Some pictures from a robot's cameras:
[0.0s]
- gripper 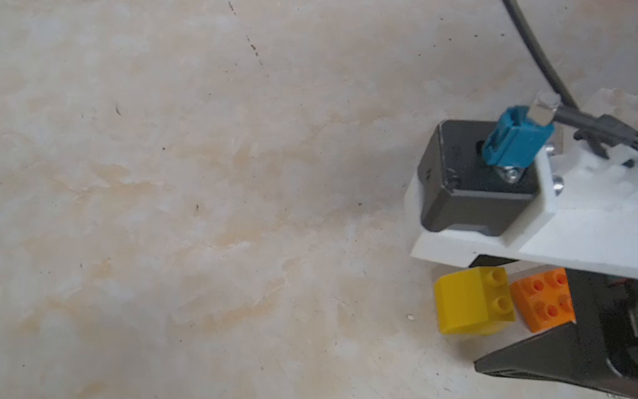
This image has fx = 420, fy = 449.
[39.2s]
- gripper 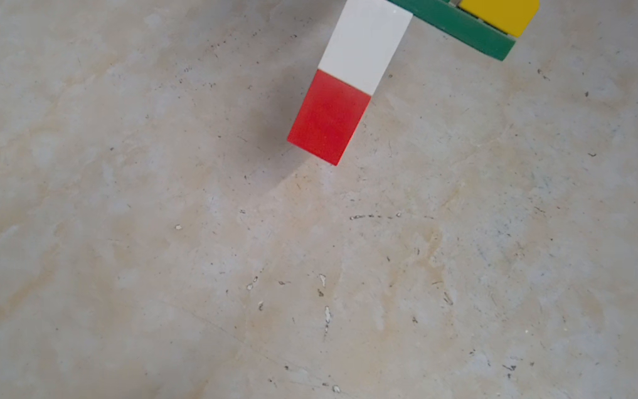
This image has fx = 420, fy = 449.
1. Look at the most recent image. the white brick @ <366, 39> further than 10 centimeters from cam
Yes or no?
Yes.
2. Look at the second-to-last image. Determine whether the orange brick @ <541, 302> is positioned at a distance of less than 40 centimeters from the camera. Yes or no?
Yes.
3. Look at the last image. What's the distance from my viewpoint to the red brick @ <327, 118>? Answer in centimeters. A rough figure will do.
~25 centimeters.
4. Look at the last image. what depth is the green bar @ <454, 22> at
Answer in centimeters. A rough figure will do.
~21 centimeters.
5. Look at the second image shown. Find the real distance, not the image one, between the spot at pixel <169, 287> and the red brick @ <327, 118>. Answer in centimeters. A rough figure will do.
~14 centimeters.
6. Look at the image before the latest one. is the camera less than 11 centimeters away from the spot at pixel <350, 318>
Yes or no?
No.
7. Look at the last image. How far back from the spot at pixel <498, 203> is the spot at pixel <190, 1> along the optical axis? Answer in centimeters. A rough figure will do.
~7 centimeters.
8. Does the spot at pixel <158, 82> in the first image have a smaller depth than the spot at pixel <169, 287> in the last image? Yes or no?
No.
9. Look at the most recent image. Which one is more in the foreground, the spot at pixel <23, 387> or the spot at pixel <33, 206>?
The spot at pixel <23, 387>.
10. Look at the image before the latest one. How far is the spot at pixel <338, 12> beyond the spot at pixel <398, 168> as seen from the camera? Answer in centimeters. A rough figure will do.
~7 centimeters.
